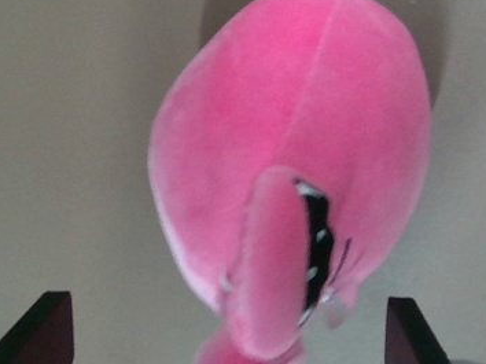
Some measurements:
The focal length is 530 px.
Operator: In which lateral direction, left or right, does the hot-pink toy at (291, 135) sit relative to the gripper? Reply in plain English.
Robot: The hot-pink toy at (291, 135) is positioned to the gripper's right.
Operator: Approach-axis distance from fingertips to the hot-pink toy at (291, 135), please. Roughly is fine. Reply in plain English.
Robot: Moving straight along its axis, the tool tip reaches the level of the hot-pink toy at (291, 135) after 0.04 m.
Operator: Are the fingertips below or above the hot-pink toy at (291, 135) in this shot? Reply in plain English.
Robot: The fingertips appear below the hot-pink toy at (291, 135) in the shot.
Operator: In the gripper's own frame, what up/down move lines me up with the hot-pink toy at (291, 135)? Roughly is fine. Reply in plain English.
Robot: The up/down move of the end effector in its own frame that lines it up with the hot-pink toy at (291, 135) is 0.06 m up.
